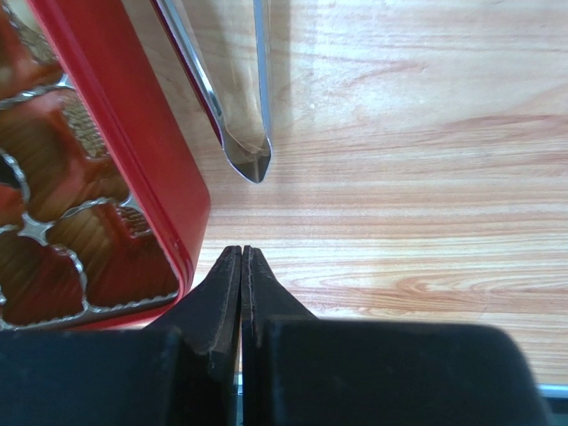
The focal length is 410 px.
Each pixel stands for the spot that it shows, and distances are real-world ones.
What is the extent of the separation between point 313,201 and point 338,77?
58mm

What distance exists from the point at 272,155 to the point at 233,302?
10.1 cm

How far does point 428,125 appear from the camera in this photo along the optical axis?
0.180 m

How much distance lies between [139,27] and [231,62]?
39mm

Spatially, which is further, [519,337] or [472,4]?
[519,337]

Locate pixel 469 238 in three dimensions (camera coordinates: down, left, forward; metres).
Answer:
(0.013, -0.090, 0.211)

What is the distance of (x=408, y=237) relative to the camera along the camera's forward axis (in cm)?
20.9

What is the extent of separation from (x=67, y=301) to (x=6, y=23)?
0.107 meters

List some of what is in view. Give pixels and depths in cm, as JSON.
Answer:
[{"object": "wooden table", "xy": [460, 127], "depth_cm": 18.1}]

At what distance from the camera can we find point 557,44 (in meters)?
0.166

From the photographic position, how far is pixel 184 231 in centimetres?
14.5

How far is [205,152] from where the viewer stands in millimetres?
183

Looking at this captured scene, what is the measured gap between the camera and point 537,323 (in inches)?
9.49

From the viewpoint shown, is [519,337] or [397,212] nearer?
[397,212]

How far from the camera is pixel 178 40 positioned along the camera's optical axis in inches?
6.20

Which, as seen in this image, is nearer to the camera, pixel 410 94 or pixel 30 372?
pixel 30 372

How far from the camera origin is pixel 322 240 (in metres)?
0.209

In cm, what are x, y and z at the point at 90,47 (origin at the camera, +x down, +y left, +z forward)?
(-4.7, 5.5, 11.0)
